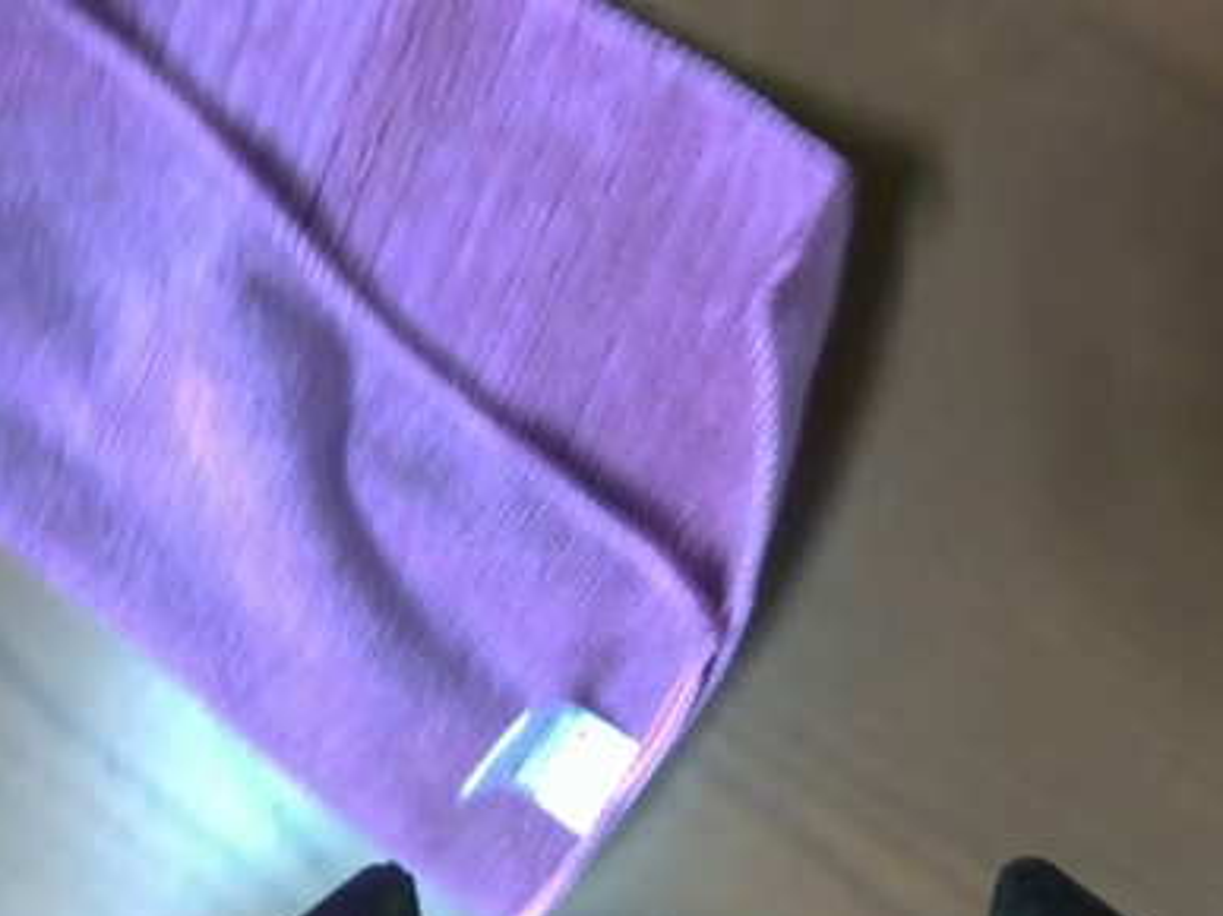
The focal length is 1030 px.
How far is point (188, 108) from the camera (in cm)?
20.7
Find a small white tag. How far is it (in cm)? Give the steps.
Pixel: (564, 756)
Endpoints: (500, 740), (607, 801)
Size in pixels = sqrt((607 - 500)^2 + (801 - 740)^2) = 123 px
True size ≈ 2.6 cm
Distance from the camera = focal length * true size / size in pixels = 1030 * 2.6 / 123 = 21.8 cm
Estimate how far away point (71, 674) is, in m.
0.248
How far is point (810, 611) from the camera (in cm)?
21.9
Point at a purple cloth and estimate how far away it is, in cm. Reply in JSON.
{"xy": [311, 295], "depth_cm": 20.9}
